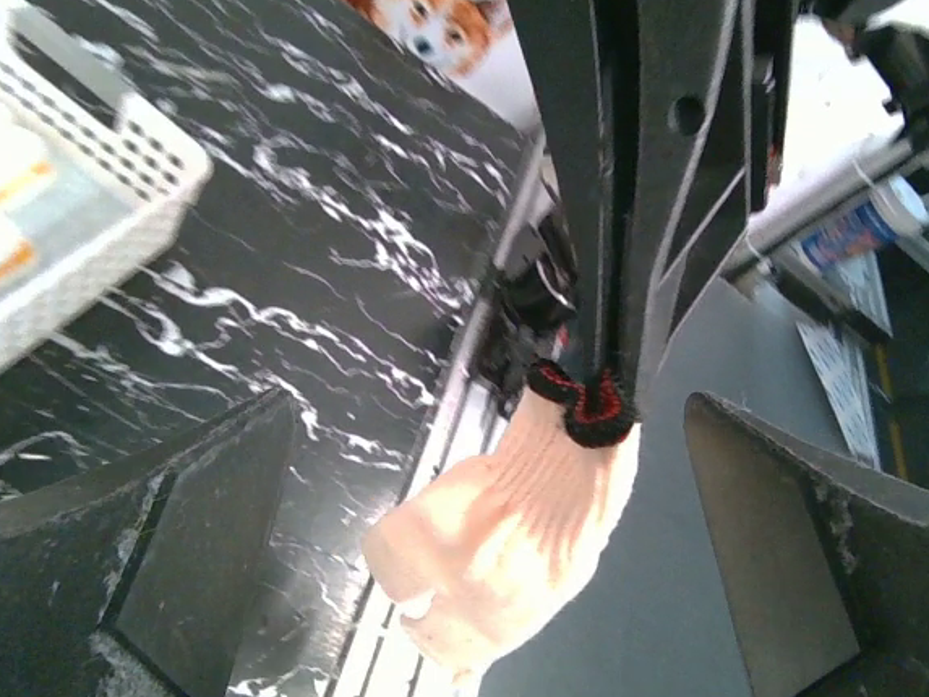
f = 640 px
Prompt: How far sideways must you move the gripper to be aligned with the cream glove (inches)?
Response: Close to 0.1 inches left.

